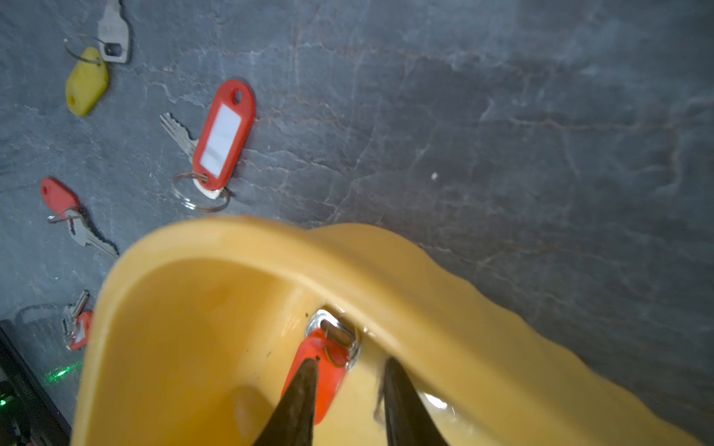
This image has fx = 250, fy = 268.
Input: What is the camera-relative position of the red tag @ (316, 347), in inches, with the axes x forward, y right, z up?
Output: (4.0, -0.5, -1.9)
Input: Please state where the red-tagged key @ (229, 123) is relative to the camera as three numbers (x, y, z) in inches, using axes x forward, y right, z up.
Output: (4.4, -2.1, 1.6)
